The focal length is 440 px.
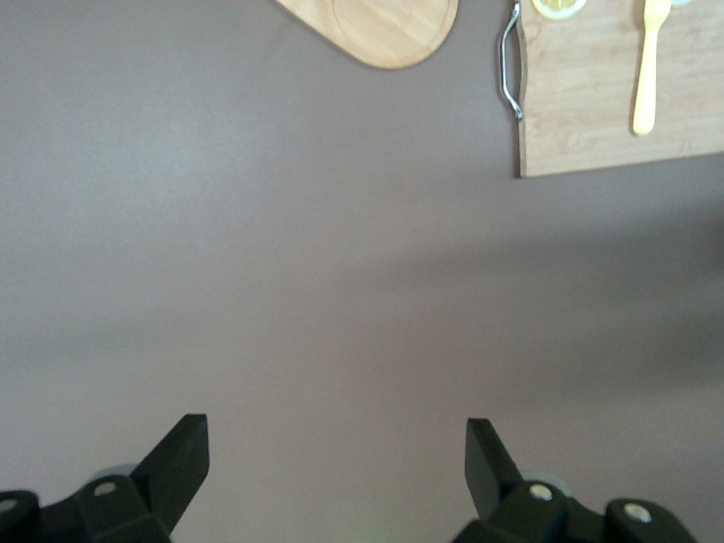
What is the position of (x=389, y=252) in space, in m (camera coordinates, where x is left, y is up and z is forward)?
(-0.028, 0.028, 0.514)

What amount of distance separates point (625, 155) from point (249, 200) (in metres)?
0.424

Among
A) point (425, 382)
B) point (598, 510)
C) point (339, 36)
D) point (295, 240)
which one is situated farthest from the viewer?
point (598, 510)

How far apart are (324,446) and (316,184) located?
33.3 cm

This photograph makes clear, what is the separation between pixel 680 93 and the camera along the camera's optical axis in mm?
474

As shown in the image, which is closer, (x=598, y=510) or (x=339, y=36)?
(x=339, y=36)

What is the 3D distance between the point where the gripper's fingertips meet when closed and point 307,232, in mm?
360

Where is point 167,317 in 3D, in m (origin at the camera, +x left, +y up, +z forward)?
(0.233, -0.048, 0.515)

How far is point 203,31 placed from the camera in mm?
445

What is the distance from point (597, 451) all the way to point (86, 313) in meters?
0.681

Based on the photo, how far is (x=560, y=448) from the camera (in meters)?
0.593

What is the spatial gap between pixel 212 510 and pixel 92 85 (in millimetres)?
535

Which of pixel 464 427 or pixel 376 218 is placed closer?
pixel 376 218

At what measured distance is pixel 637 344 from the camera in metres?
0.564

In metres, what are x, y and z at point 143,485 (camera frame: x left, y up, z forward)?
(0.059, -0.055, 0.115)

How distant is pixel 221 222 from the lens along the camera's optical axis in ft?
1.616

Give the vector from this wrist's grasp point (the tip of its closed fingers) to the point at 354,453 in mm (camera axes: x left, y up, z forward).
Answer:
(4, -170, 411)

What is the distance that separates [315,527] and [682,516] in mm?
532

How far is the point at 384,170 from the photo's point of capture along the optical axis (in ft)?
1.610

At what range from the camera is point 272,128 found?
18.60 inches

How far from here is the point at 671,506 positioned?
62.9 cm

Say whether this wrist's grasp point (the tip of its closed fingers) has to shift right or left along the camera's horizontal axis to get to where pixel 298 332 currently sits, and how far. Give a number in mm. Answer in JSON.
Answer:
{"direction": "left", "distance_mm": 71}

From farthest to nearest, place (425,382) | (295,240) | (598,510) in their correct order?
(598,510) → (425,382) → (295,240)

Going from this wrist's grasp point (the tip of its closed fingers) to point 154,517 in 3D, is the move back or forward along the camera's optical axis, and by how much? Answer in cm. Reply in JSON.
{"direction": "back", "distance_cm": 7.2}

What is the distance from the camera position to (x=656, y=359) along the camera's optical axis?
0.570 metres

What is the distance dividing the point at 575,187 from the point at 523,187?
6.3cm

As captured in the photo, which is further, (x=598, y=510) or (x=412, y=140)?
(x=598, y=510)
